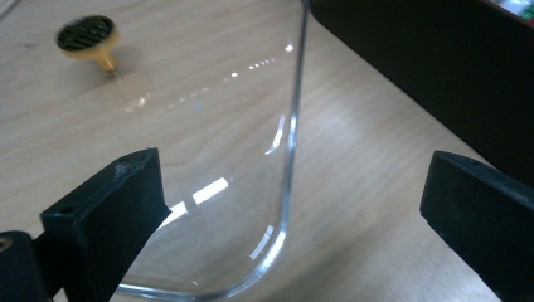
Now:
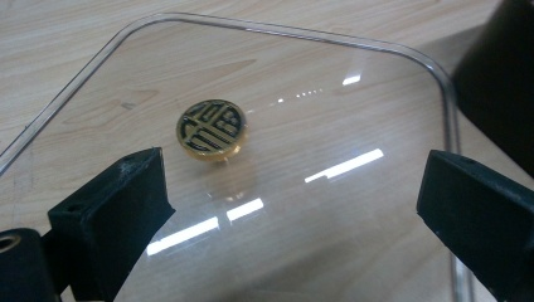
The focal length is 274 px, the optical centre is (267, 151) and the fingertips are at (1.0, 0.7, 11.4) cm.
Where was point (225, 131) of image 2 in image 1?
[98, 35]
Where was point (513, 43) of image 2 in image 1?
out of view
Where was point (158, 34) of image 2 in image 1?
out of view
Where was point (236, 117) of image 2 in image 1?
[107, 25]
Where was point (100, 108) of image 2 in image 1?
[5, 50]
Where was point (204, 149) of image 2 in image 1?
[79, 48]
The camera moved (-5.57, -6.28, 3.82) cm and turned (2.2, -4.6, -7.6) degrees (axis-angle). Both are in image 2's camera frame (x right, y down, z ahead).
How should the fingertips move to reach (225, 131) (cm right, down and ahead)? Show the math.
Match in image 1: (98, 35)
Lens distortion: small
Corrected for the turn = (98, 35) rotated by (-2.2, 4.6, 7.6) degrees = (144, 33)
Parallax in y = 33 - 131 = -98 px
Pixels from centre = 33 - 151 = -118 px
Depth = (focal length * move down - pixels from centre * move ahead) / parallax = (274 * (-6.28) - (-118) * 3.82) / (-98) = (-1720.72 - (-450.76)) / (-98) = -1269.96 / (-98) = 13.0 cm
Right of the camera = (x - centre x) * depth / focal length = (225 - 267) * 13.0 / 274 = -2.0 cm
Down from the camera = (y - centre y) * depth / focal length = (131 - 151) * 13.0 / 274 = -0.9 cm
From the fingertips = (right, down, depth) - fingertips = (-2.0, -0.9, 13.0) - (1.0, 0.7, 11.4) = (-3.0, -1.6, 1.6) cm
Would the fingertips close on that exact spot? no
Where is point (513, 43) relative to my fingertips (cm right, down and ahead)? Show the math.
Match in image 1: out of view, so can't triangulate
Depth ≈ 13.3 cm
Right of the camera = (x - centre x) * depth / focal length = (513 - 267) * 13.3 / 274 = 11.9 cm
Down from the camera = (y - centre y) * depth / focal length = (43 - 151) * 13.3 / 274 = -5.2 cm
From the fingertips = (right, down, depth) - fingertips = (11.9, -5.2, 13.3) - (1.0, 0.7, 11.4) = (10.9, -5.9, 1.9) cm
Would the fingertips close on that exact spot? no
